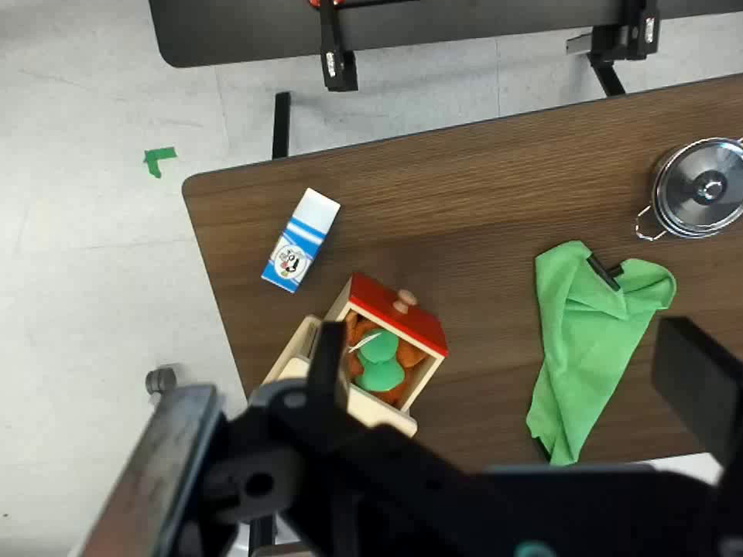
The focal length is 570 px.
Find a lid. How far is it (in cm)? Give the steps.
Position in the image: (705, 180)
Opposite edges: (681, 149), (730, 223)
Size in pixels = √((730 − 681)² + (223 − 149)²) = 89 px
Physical size ≈ 9.5 cm
Distance from the camera = focal length × physical size / size in pixels = 570 × 9.5 / 89 = 60.8 cm
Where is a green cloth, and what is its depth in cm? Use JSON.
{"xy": [595, 318], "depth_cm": 63.9}
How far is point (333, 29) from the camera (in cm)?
50.5
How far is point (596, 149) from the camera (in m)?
0.586
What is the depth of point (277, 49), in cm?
54.1
